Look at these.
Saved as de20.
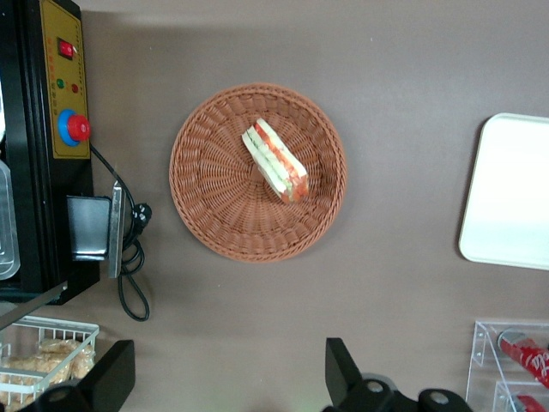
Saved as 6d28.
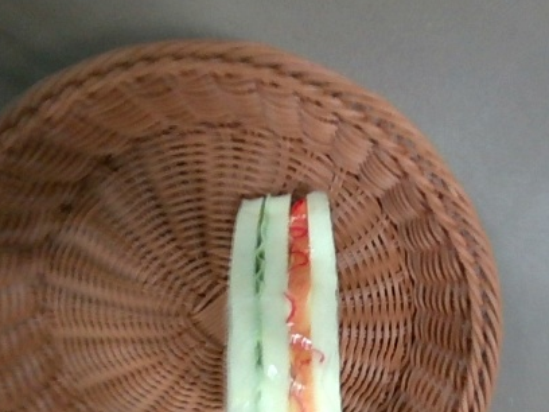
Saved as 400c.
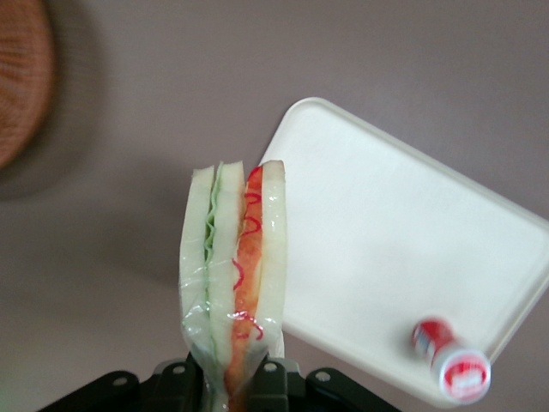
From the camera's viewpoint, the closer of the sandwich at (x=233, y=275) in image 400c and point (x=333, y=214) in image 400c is the sandwich at (x=233, y=275) in image 400c.
